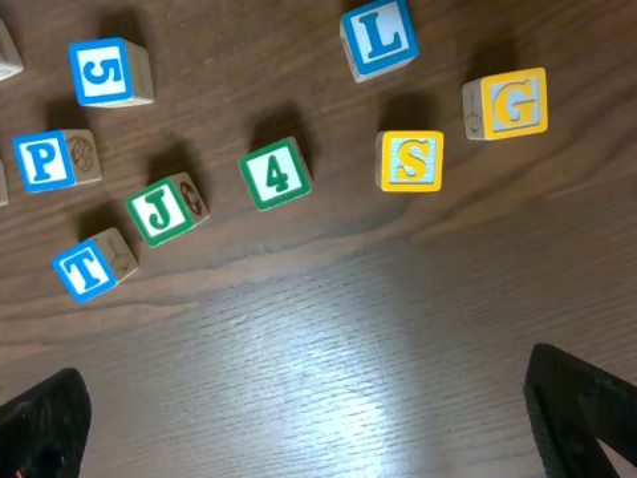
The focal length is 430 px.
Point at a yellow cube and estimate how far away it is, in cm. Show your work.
Pixel: (504, 98)
Opposite edges: (501, 75), (511, 137)
Apparent span = √((511 - 501)² + (137 - 75)²) = 63 px
Actual span ≈ 3.0 cm
Depth = focal length · actual span / apparent span = 430 · 3.0 / 63 = 20.5 cm
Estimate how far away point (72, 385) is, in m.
0.09
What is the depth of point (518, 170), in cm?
24.1
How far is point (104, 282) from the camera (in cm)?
24.3
